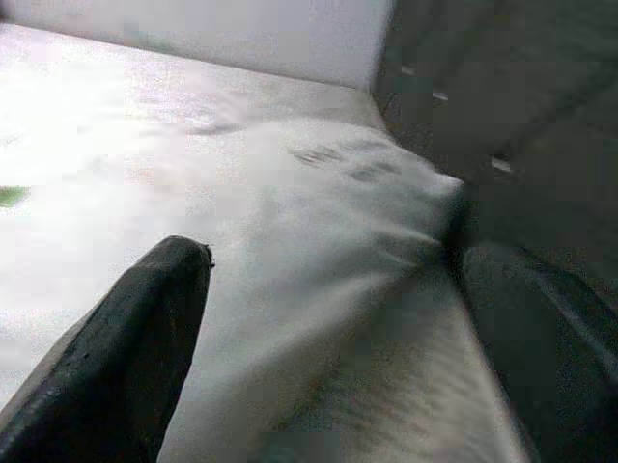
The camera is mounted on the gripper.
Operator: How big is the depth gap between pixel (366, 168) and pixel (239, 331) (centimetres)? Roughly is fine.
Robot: 19 centimeters
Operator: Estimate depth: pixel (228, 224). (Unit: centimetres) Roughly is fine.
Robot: 30 centimeters
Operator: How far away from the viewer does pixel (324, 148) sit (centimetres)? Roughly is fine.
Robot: 44 centimeters
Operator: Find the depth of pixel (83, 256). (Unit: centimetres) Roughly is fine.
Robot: 25 centimeters
